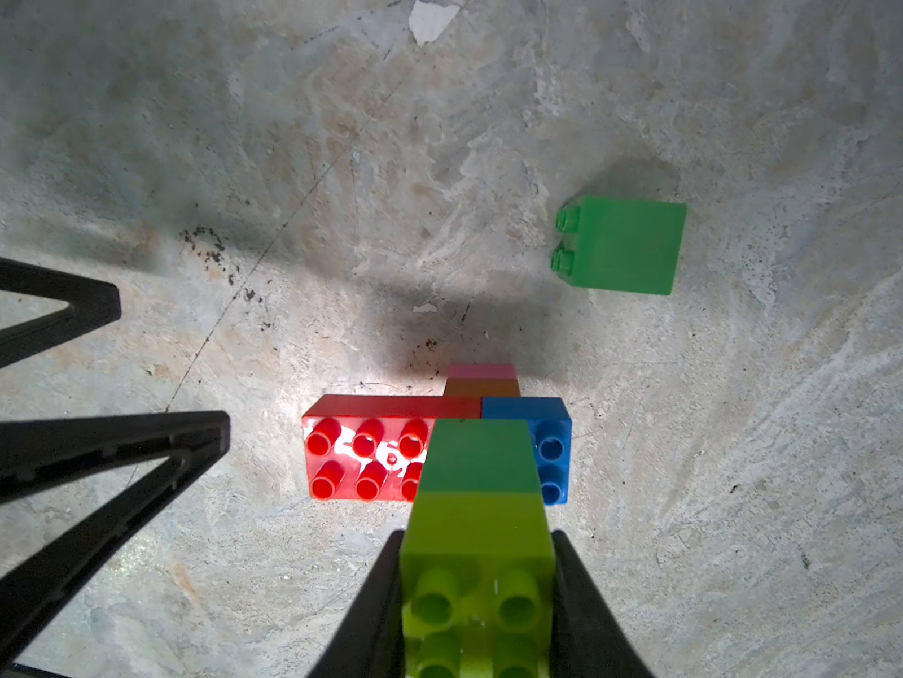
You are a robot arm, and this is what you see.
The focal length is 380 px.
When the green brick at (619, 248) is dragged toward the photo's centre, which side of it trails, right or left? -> right
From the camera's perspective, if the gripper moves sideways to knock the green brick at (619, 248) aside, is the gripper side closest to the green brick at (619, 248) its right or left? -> right
